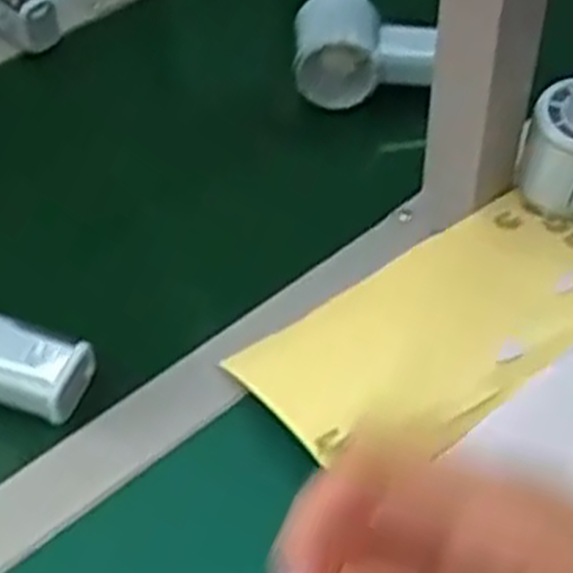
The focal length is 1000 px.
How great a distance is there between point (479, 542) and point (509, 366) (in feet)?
0.97

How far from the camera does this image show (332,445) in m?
0.46

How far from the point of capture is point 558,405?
493 millimetres

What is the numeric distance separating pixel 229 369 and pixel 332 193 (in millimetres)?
282

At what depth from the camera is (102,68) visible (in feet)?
2.54

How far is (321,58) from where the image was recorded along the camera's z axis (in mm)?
645

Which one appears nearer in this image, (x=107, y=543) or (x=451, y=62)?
(x=107, y=543)

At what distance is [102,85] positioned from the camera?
2.542 ft

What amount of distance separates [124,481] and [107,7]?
400mm

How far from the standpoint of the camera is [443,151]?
0.56 meters

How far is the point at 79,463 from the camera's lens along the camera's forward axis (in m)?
0.48

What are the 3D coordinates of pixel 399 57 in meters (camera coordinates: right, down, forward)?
(0.073, -0.147, 0.657)

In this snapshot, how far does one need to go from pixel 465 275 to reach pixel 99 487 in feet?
0.74

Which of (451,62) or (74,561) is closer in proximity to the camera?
(74,561)

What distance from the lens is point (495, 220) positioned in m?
0.57

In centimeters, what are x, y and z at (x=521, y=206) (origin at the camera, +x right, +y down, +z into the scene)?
(13.5, -4.5, 58.2)

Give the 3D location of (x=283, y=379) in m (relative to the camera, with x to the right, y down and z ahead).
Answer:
(-0.002, 0.045, 0.481)

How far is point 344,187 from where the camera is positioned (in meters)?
0.75

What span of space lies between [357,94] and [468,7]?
0.562 ft

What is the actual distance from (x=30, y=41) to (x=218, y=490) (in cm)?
36.9
